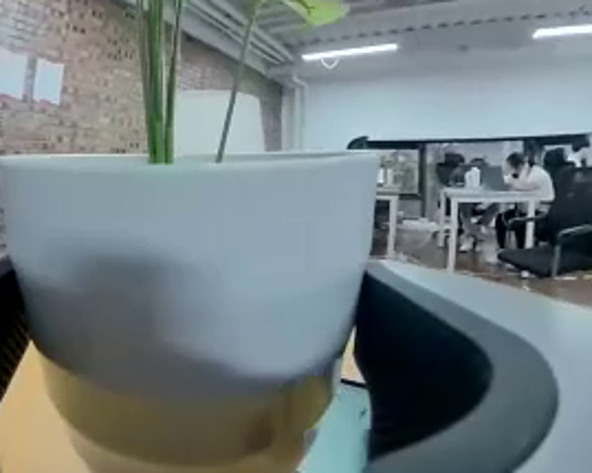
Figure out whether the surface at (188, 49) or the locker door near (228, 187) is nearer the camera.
I can't find the locker door in this picture.
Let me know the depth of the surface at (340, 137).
4.90 m
